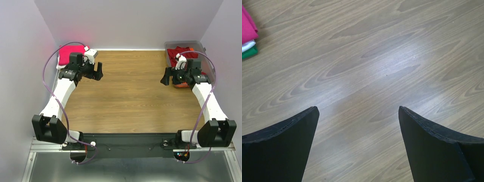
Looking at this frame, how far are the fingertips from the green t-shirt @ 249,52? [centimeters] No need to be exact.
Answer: Roughly 31 centimetres.
